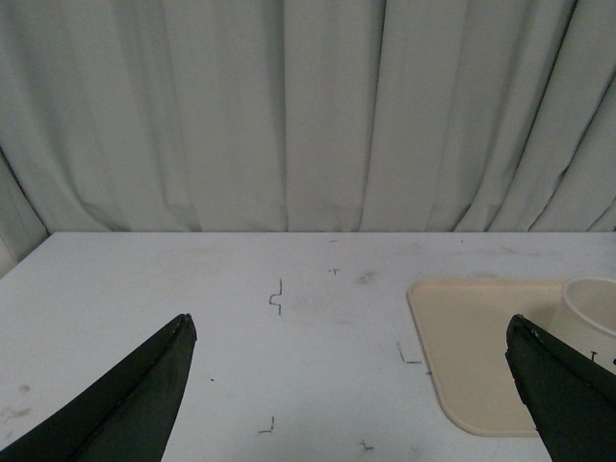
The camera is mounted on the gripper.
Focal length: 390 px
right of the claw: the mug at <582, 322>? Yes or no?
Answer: yes
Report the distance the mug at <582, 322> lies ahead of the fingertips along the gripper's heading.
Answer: approximately 18 cm
